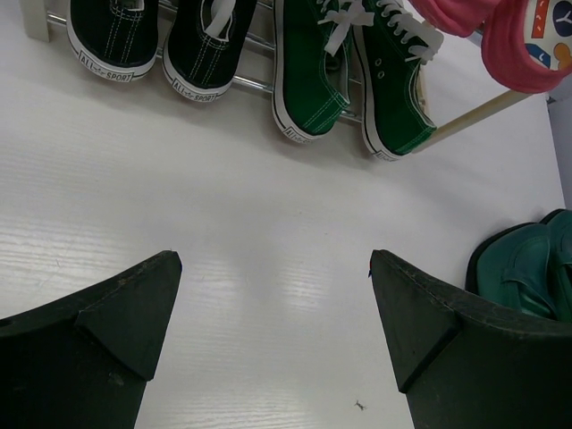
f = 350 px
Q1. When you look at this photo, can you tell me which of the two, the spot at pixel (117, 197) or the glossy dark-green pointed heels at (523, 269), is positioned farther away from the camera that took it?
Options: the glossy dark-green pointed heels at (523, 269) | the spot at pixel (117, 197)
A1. the glossy dark-green pointed heels at (523, 269)

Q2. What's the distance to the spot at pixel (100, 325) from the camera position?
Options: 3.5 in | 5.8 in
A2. 3.5 in

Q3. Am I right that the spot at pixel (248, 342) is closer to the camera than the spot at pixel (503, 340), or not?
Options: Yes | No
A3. No

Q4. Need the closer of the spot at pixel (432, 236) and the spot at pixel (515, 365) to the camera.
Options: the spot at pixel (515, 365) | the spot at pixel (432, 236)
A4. the spot at pixel (515, 365)

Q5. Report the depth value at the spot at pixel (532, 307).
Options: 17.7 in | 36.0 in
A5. 17.7 in

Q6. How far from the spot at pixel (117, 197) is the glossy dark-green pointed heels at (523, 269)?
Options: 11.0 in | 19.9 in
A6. 19.9 in

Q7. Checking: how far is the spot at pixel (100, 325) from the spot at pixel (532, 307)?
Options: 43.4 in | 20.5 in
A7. 20.5 in

